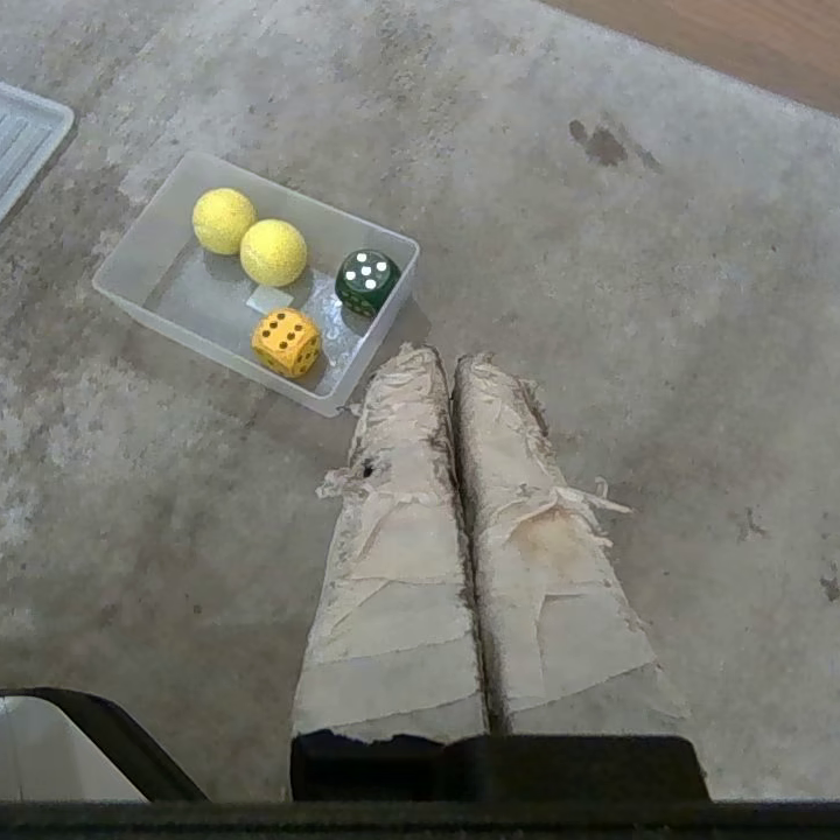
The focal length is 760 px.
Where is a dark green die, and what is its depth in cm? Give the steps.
Position in the image: (366, 275)
Edges: (347, 307), (381, 253)
Span in pixels = sqrt((381 - 347)**2 + (307 - 253)**2) = 64 px
True span ~ 6.0 cm
Depth = focal length * true span / span in pixels = 760 * 6.0 / 64 = 71.2 cm
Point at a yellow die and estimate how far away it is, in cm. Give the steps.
Position in the image: (284, 340)
Edges: (264, 318), (311, 365)
Span in pixels = sqrt((311 - 264)**2 + (365 - 318)**2) = 66 px
True span ~ 6.2 cm
Depth = focal length * true span / span in pixels = 760 * 6.2 / 66 = 71.4 cm
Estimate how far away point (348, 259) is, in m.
0.731
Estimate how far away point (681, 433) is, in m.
0.702
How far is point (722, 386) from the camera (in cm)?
71.6
